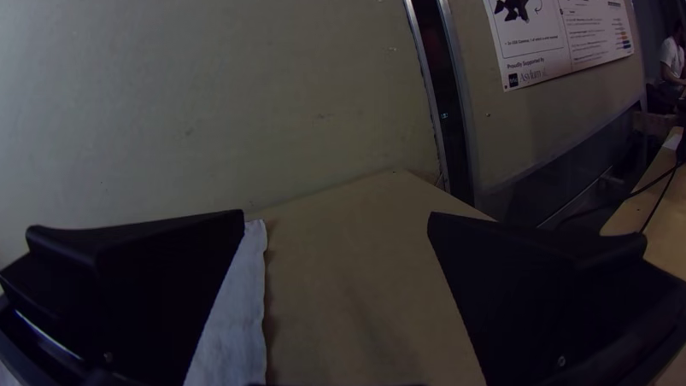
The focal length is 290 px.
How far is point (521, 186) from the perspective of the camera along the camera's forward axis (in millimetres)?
816

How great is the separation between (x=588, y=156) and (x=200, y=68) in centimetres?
174.9

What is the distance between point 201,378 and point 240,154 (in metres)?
0.417

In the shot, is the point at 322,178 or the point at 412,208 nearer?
the point at 412,208

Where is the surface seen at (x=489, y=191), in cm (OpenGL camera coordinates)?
(37.1, -0.8, -68.6)

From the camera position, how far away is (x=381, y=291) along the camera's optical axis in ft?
0.923

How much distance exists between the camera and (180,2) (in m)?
0.414

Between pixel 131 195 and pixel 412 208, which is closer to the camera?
pixel 412 208

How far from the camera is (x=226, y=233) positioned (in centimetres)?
9.6

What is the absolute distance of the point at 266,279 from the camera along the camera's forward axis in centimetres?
34.2

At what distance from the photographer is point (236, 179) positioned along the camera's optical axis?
54.5 cm

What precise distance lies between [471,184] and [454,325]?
514 millimetres

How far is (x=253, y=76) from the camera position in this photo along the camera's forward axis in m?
0.495

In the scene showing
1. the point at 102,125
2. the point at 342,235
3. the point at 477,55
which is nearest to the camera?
the point at 342,235

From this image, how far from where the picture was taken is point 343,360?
212mm

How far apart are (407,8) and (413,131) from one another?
10.48 inches

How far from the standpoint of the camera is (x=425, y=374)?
7.08 inches

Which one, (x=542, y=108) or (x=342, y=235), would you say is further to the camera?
(x=542, y=108)

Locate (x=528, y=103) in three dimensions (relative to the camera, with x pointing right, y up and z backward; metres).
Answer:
(0.501, 0.218, -0.648)

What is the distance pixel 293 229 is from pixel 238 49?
1.121 ft

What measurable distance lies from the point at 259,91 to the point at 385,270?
39.0cm

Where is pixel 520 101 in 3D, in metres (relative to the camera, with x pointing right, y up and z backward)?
(0.468, 0.220, -0.638)

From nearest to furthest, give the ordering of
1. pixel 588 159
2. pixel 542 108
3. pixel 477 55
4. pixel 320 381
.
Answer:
pixel 320 381 → pixel 477 55 → pixel 542 108 → pixel 588 159
